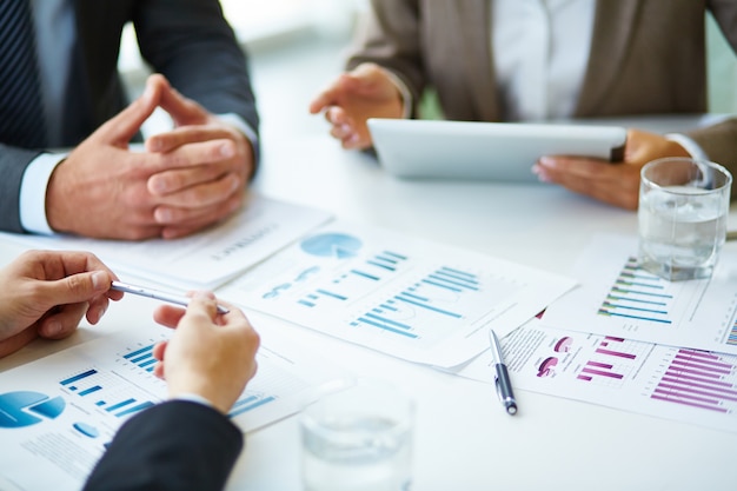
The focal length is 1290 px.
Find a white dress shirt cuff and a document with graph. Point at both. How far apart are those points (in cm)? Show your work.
White dress shirt cuff: at (37, 192), depth: about 114.6 cm
Document with graph: at (394, 292), depth: about 104.4 cm
Difference in the image plane: about 32.8 cm
Depth difference = 114.6 - 104.4 = 10.2 cm
Straight-line distance = sqrt(difference in the image plane^2 + depth difference^2) = sqrt(32.8^2 + 10.2^2) = 34.3 cm
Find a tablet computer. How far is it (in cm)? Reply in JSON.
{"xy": [485, 146], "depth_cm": 117.7}
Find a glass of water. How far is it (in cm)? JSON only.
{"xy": [682, 217], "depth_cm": 105.4}
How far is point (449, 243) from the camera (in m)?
1.133
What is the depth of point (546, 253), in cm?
111.1
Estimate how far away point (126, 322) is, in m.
1.014
